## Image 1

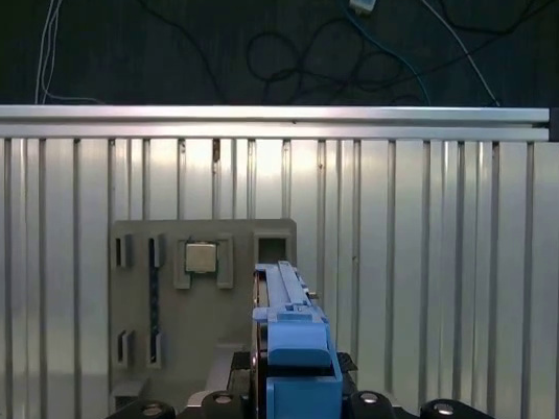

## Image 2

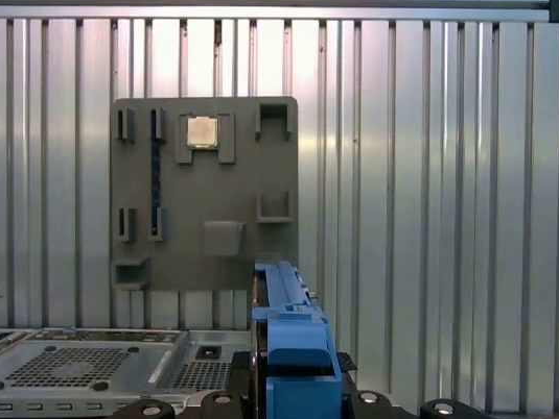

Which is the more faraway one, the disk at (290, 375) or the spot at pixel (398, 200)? The spot at pixel (398, 200)
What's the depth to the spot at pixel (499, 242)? 49 cm
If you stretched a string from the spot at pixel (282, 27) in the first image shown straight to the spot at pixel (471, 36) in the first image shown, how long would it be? 60 cm
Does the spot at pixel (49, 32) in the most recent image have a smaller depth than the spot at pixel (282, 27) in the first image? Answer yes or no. Yes
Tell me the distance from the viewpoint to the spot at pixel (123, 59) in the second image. 47 cm
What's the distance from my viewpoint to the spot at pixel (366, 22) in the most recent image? 48 cm
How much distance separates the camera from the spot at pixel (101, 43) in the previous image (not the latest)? 129 cm
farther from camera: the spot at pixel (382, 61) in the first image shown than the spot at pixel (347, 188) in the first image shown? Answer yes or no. Yes
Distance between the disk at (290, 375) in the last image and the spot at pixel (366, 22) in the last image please 46 cm
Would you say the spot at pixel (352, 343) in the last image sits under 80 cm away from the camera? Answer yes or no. Yes
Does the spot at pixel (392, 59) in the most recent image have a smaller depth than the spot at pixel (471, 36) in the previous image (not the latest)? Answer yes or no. Yes
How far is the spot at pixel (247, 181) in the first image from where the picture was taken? 47 cm
